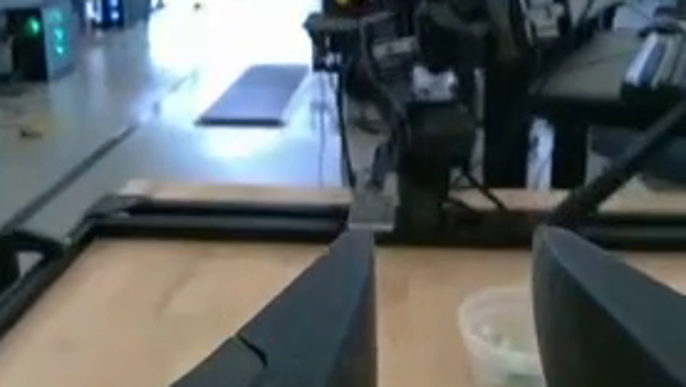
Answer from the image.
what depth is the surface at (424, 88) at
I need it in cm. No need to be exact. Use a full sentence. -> In this image, the depth of the surface at (424, 88) is roughly 85 centimetres.
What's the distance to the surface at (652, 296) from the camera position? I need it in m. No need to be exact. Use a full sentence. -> Looking through the camera, the surface at (652, 296) is about 0.08 metres away.
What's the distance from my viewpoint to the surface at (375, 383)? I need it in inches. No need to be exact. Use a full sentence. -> The depth of the surface at (375, 383) is 4 inches.
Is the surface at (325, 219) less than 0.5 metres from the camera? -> Nope.
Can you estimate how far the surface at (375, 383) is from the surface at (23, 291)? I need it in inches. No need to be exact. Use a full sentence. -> Measured point to point, the surface at (23, 291) and the surface at (375, 383) are 29 inches apart.
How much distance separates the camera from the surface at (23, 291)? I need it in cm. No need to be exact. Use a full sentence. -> The camera is separated from the surface at (23, 291) by 76 centimetres.
